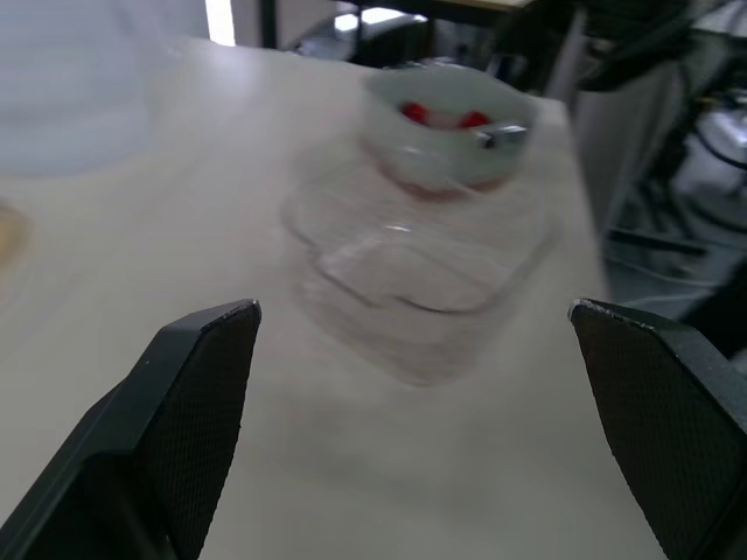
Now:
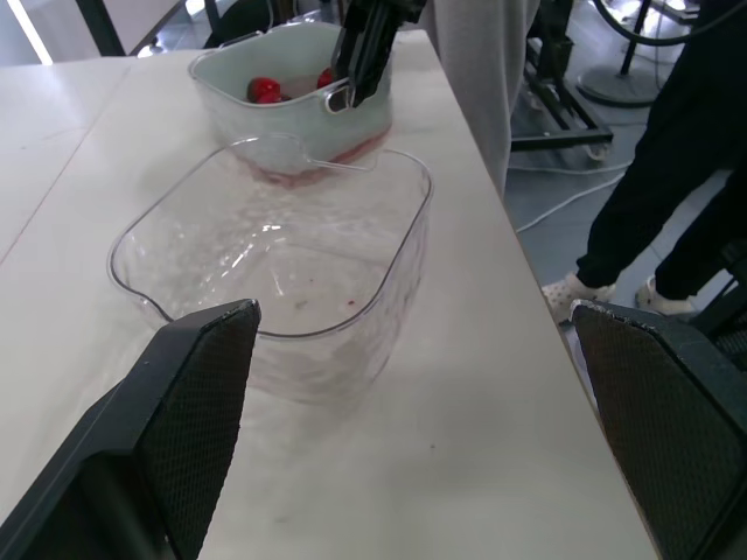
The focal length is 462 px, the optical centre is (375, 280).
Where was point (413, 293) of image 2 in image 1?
[504, 318]
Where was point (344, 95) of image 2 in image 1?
[491, 138]
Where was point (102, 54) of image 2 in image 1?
[264, 45]
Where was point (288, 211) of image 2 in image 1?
[411, 220]
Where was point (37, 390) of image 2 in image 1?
[186, 293]
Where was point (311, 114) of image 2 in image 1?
[460, 146]
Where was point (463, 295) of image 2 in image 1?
[547, 334]
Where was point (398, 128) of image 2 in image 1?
[520, 178]
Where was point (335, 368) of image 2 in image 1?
[428, 354]
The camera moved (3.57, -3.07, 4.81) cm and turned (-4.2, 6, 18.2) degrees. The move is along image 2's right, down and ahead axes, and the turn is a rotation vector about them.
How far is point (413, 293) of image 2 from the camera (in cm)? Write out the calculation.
In image 1: (504, 318)
Lens distortion: small
Without the rotation = (504, 318) rotated by (4.2, -6, -18.2) degrees = (454, 250)
Shift in y = 250 − 293 = -43 px
Pixels from centre = 250 − 280 = -30 px
Depth = (focal length × move down − pixels from centre × move ahead) ÷ shift = (462 × (-3.07) − (-30) × 4.81) ÷ (-43) = (-1418.34 − (-144.3)) ÷ (-43) = -1274.04 ÷ (-43) = 29.6 cm
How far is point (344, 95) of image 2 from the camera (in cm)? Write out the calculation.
In image 1: (491, 138)
Lens distortion: small
Without the rotation = (491, 138) rotated by (4.2, -6, -18.2) degrees = (388, 81)
Shift in x = 388 − 344 = 44 px
Pixels from centre = 388 − 375 = 13 px
Depth = (focal length × move right − pixels from centre × move ahead) ÷ shift = (462 × 3.57 − 13 × 4.81) ÷ 44 = (1649.34 − 62.53) ÷ 44 = 1586.81 ÷ 44 = 36.1 cm
